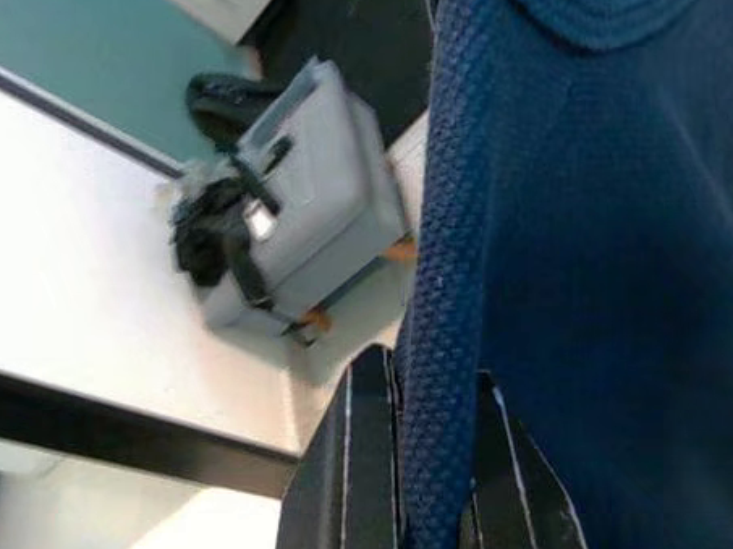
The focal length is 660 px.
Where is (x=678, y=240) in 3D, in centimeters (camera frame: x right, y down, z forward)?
(5.4, -0.6, 11.4)

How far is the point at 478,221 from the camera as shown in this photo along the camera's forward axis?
6.9 cm

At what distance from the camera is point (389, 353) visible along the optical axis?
9.2cm

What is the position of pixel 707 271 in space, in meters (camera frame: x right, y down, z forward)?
(0.062, -0.001, 0.119)

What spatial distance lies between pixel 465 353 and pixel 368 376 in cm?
2.0

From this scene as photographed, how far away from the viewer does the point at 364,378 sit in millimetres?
86

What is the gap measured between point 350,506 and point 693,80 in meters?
0.093

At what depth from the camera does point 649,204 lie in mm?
109

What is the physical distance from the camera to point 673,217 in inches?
4.42

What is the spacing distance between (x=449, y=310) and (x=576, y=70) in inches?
1.67

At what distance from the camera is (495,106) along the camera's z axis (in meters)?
0.076

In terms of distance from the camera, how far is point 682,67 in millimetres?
109

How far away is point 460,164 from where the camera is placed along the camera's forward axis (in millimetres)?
70

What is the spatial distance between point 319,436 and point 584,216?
0.181ft

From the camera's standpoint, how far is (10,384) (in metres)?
1.046

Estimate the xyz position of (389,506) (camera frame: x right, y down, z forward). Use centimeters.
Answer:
(0.2, 2.4, 6.8)

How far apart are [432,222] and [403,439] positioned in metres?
0.024
